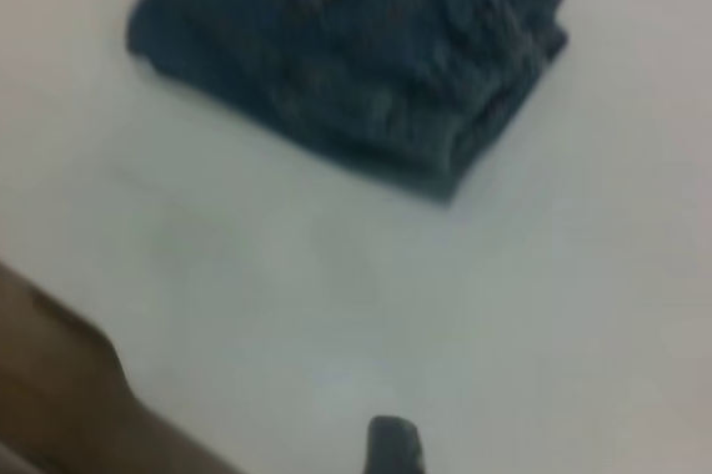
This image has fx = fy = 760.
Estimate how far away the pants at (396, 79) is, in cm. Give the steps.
Actual span ≈ 25.9 cm
Endpoints: (175, 79), (538, 79)
Apparent span = 538 - 175 = 363 px
Distance = focal length · actual span / apparent span = 760 · 25.9 / 363 = 54.2 cm
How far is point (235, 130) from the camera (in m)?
0.541
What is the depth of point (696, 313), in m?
0.512
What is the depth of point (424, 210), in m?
0.528
